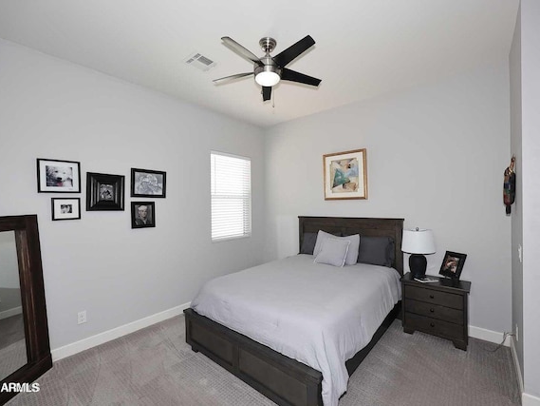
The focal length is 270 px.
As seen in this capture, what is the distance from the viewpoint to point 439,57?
2.62m

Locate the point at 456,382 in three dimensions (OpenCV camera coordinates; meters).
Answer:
(1.48, 1.43, 2.13)

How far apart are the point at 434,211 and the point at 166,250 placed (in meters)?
3.33

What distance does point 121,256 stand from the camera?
3078 millimetres

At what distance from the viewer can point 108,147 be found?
2.98m

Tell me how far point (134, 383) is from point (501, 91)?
4.35m

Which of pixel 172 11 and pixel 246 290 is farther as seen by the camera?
pixel 246 290

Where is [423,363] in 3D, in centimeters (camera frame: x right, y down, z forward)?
(138, 143, 239)

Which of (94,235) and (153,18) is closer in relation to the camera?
(153,18)

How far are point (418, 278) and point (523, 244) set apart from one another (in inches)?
50.1

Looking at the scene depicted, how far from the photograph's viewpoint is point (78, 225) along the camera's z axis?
2.76 metres

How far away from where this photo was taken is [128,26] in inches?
84.6

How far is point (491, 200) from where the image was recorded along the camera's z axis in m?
2.76

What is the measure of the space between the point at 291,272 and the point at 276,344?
3.68 ft

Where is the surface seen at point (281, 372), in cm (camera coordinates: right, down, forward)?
(8, 119, 190)

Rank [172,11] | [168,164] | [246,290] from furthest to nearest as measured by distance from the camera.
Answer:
[168,164] → [246,290] → [172,11]

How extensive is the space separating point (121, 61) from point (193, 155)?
1.39 m

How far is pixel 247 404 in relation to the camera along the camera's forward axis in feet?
6.49

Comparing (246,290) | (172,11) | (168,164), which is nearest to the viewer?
(172,11)

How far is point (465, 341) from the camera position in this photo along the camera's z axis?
8.43 ft

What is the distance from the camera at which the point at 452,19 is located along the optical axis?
6.77 ft

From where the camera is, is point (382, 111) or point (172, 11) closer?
point (172, 11)

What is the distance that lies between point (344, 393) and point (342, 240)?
178 centimetres
